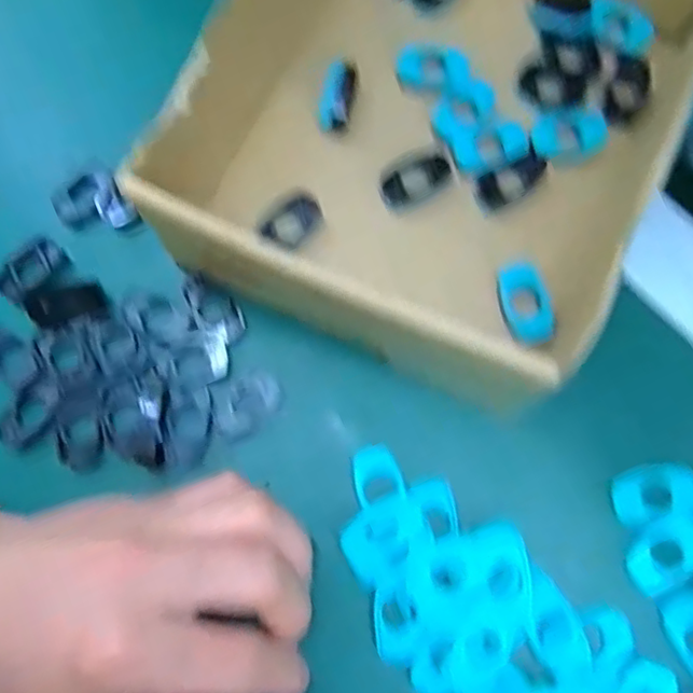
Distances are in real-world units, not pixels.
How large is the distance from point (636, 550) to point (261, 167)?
255 millimetres

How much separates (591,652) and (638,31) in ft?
0.88

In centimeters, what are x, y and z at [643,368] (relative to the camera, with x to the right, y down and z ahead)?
(12.3, 0.9, 28.2)

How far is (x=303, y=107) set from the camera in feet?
1.13

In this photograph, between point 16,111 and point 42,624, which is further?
point 16,111

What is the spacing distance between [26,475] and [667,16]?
343 millimetres

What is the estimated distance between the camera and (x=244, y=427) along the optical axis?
0.920ft

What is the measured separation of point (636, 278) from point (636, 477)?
0.272ft

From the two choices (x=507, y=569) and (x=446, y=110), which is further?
(x=446, y=110)

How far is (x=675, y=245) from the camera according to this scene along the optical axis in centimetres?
29.5

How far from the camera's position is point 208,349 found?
285 millimetres

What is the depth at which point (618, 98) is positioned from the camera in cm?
31.1

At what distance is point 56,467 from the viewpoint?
278mm

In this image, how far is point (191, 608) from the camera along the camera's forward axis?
0.22 m

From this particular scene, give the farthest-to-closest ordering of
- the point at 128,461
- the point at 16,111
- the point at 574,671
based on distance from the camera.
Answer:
the point at 16,111 → the point at 128,461 → the point at 574,671

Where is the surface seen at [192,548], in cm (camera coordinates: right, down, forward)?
(-5.1, 6.7, 22.5)

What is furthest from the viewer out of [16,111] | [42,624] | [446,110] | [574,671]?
[16,111]

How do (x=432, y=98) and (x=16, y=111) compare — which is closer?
(x=432, y=98)

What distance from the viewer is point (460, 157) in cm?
30.4

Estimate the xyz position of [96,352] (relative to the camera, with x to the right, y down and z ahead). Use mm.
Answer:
(-107, 3, 289)

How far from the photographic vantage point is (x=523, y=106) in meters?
0.31

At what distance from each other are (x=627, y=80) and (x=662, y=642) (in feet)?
0.78
